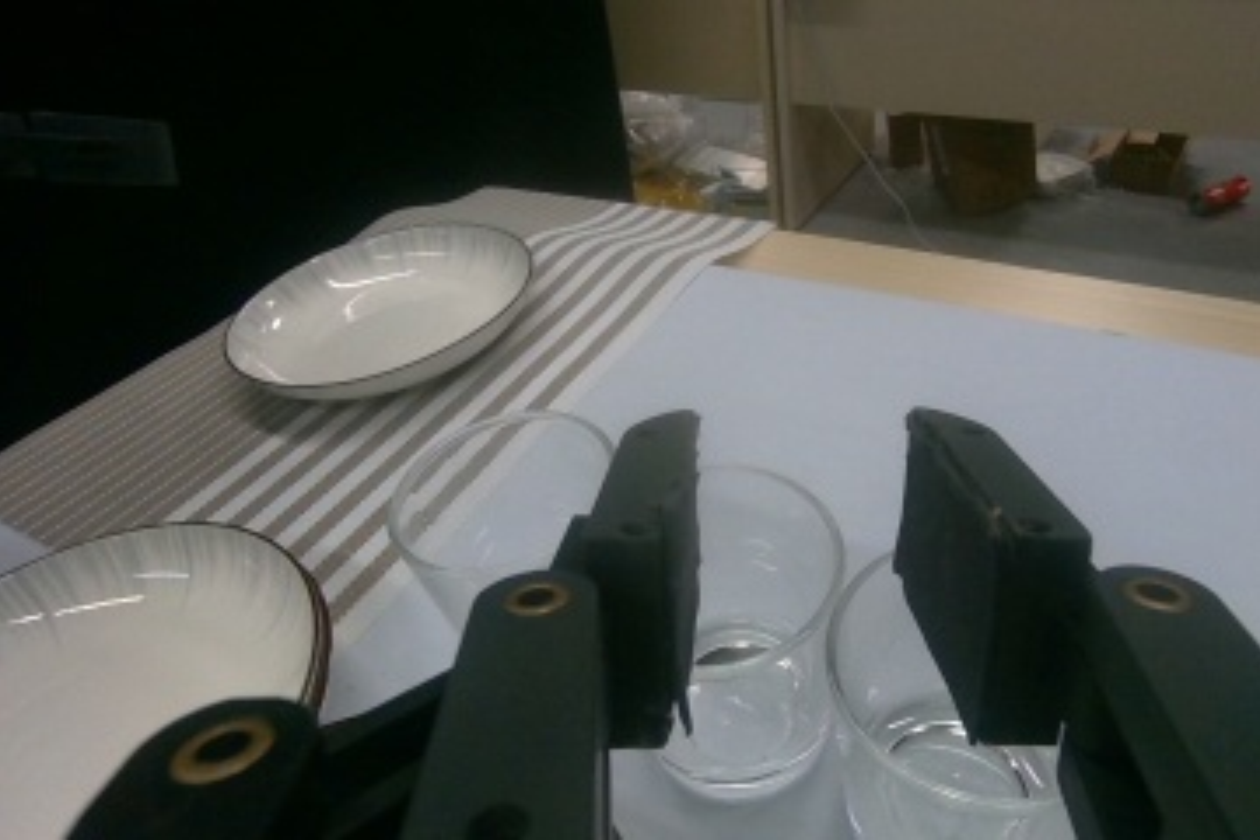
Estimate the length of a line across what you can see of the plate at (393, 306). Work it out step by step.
True size ≈ 17.5 cm
Opposite edges: (233, 363), (528, 265)
Apparent size = √((528 - 233)² + (363 - 265)²) = 311 px
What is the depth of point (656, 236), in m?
0.585
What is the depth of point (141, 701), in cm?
28.1
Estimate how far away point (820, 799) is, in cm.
24.0
